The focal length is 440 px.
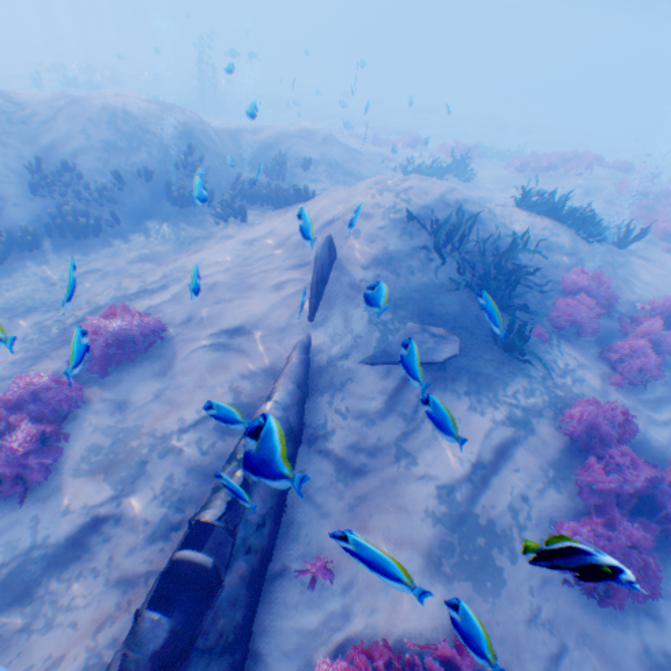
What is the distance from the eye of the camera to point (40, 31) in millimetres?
54490

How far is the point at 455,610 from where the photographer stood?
2.90 m

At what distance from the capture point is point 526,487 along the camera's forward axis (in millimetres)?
6543

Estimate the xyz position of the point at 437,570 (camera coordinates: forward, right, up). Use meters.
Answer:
(5.65, 1.37, -3.17)

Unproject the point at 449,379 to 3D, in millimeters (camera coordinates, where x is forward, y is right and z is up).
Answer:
(7545, 2004, -776)

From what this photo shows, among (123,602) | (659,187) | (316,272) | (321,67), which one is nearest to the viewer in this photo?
(123,602)

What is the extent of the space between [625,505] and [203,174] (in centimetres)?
1208

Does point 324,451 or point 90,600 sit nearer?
point 90,600

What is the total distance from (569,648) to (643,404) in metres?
4.67

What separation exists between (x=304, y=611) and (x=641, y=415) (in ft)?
22.2

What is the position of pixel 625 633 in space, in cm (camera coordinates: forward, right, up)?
(568, 399, -410)

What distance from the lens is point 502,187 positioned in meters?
20.7

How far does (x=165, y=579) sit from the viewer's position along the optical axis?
4.92 m

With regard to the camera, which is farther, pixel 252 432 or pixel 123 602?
pixel 123 602

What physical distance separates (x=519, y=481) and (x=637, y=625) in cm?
238

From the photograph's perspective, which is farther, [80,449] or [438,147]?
[438,147]

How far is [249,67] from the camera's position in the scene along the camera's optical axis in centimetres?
5868

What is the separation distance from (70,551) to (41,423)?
1.95 meters

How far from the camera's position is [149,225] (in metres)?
12.1

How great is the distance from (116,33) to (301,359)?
82.9 meters

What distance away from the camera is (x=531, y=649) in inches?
210

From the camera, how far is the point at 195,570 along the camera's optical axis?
486 centimetres

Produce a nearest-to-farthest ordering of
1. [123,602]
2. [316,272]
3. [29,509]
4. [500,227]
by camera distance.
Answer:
[123,602] < [29,509] < [316,272] < [500,227]
